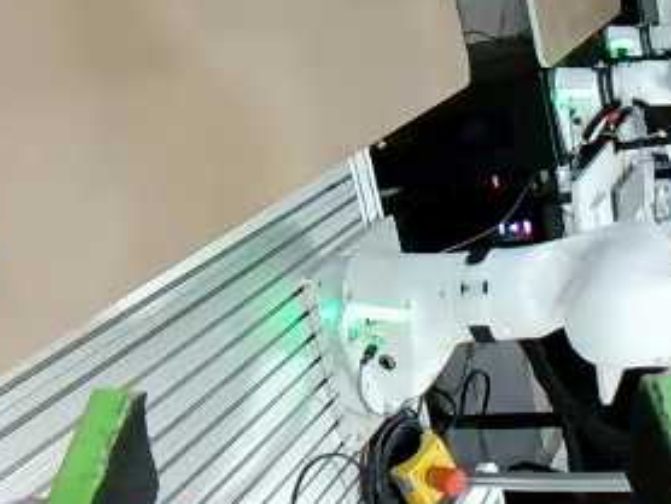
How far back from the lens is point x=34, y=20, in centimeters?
Around 49.9 centimeters.
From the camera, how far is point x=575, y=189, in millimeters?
Around 2051 millimeters.
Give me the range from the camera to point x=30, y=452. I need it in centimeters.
About 66.2 centimeters from the camera.
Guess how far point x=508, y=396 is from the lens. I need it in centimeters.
Point x=508, y=396 sits about 341.9 centimeters away.
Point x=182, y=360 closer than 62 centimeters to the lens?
No
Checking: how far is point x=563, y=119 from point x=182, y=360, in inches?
approx 56.4 inches
